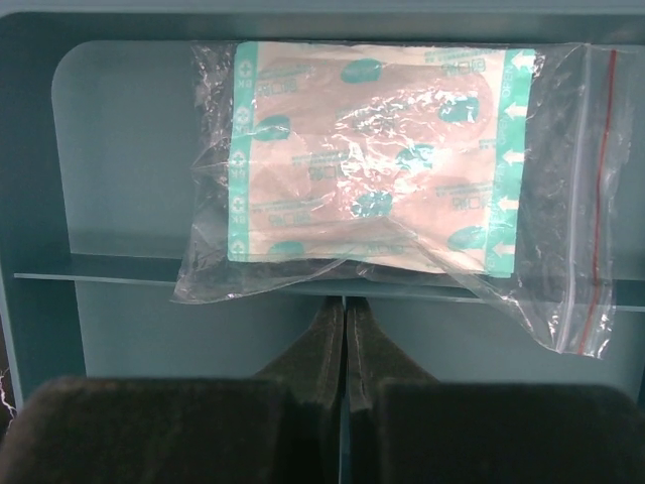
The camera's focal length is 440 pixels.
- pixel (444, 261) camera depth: 16 cm.
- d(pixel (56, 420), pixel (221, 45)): 18 cm.
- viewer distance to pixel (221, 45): 19 cm.
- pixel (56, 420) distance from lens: 3 cm.
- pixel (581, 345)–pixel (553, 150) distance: 7 cm.
